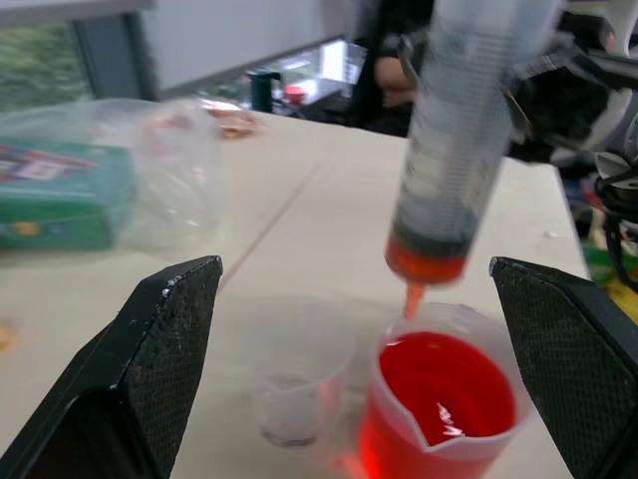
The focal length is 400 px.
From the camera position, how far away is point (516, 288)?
0.289 feet

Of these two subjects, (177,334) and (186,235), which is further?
(186,235)

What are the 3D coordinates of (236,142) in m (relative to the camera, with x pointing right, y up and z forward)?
(-0.136, 0.170, 0.676)

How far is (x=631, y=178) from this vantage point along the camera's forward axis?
24.8 cm

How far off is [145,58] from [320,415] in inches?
38.33

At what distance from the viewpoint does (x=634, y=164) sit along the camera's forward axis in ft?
0.781

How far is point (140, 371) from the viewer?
0.060m

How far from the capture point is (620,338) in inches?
2.39

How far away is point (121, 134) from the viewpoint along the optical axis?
19.07 inches

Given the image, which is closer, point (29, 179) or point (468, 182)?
point (468, 182)

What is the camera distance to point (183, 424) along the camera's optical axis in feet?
0.244

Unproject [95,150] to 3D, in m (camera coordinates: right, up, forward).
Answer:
(-0.258, 0.106, 0.457)

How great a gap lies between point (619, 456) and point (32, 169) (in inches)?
19.72

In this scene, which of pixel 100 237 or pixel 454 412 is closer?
pixel 454 412

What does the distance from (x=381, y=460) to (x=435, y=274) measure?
0.366 feet

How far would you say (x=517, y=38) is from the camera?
0.458 feet

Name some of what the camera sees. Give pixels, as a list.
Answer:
- red liquid (438,384)
- clear cup (297,384)

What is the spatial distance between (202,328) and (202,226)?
39.5 centimetres
